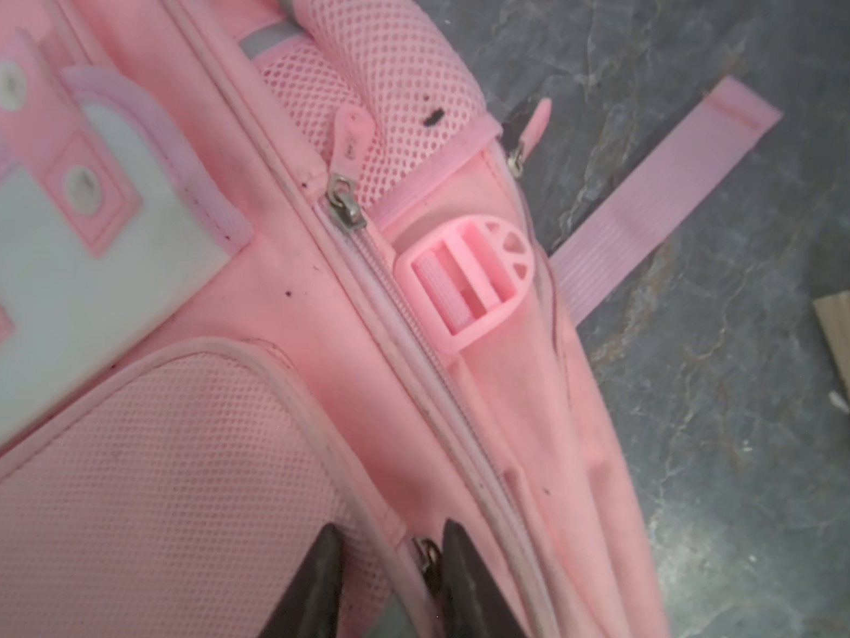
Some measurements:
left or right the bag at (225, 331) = Left
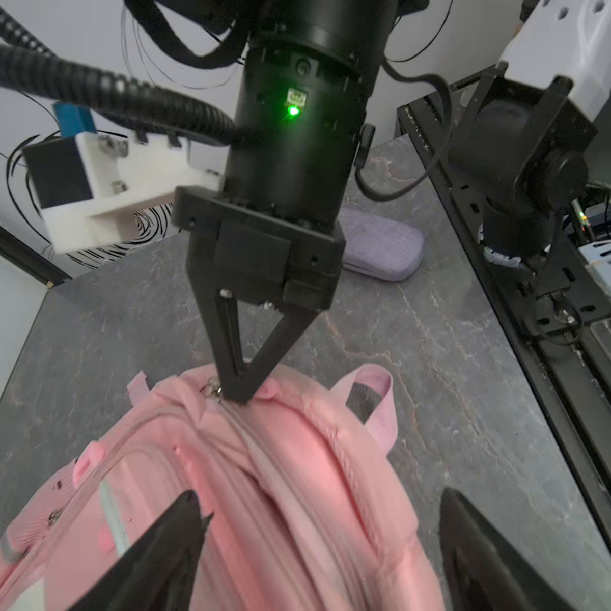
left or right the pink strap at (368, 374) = Right
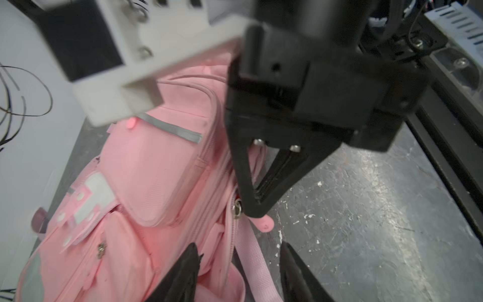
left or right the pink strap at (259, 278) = Right
